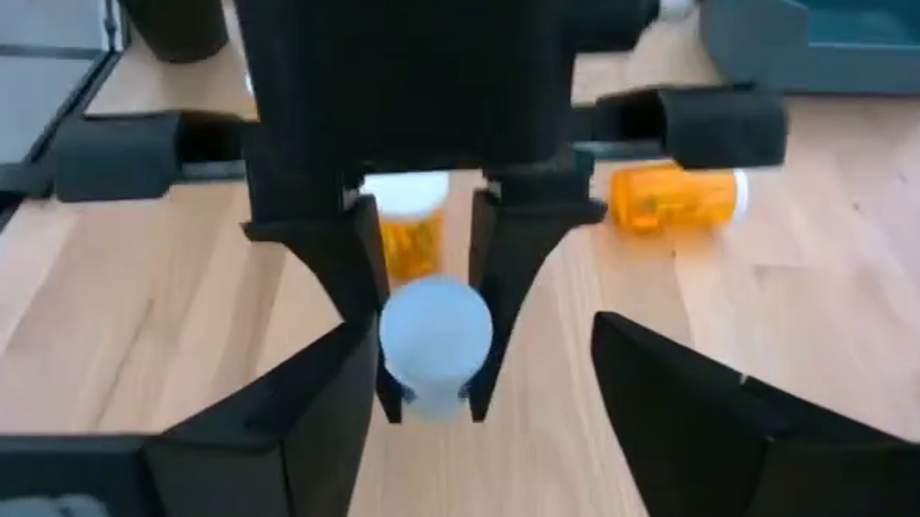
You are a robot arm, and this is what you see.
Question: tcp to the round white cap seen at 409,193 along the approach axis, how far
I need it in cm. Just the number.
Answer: 14.5

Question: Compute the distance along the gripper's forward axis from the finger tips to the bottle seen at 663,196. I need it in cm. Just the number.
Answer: 19.8

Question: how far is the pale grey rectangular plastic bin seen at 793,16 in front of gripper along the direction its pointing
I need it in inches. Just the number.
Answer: 10.8

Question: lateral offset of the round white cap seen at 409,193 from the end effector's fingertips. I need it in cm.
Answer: 2.3 left

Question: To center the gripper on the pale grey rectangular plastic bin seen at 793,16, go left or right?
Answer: right

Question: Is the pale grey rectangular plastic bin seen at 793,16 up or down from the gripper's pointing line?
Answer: up

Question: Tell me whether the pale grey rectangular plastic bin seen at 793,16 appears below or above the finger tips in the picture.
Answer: above

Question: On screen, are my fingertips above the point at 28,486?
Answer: yes

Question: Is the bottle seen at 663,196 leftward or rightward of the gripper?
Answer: right

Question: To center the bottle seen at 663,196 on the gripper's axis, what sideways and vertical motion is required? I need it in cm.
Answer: 12.6 right and 2.5 down

